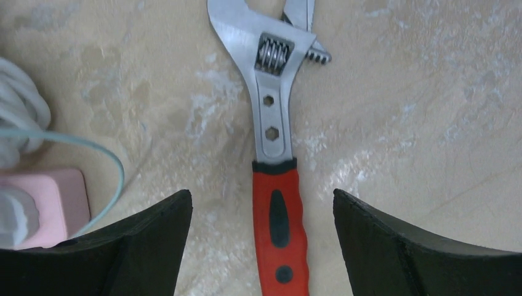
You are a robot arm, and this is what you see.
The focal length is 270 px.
Input: Looking at this photo, which direction (right or left) should the gripper shift to avoid the small pink rectangular box @ 55,187?
(A) left
(B) right
Output: B
Input: Right or left — which way should the gripper go to line up with the pink adapter @ 44,203?
(A) right
(B) left
Output: B
